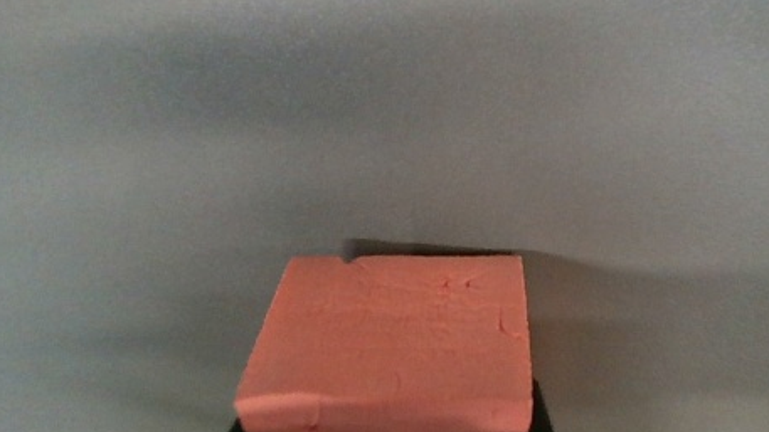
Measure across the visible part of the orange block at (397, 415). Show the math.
Actual size ≈ 5.4 cm
Opposite edges: (241, 417), (529, 414)
Size in the image = √((529 - 241)² + (417 - 414)²) = 288 px
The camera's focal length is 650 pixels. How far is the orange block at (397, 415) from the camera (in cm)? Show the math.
Depth = focal length × actual size / size in the image = 650 × 5.4 / 288 = 12.2 cm
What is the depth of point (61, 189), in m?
0.195
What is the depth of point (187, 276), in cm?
19.6
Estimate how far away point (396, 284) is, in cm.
15.4
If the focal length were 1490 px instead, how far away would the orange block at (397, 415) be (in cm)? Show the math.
Depth = focal length × actual size / size in the image = 1490 × 5.4 / 288 = 27.9 cm
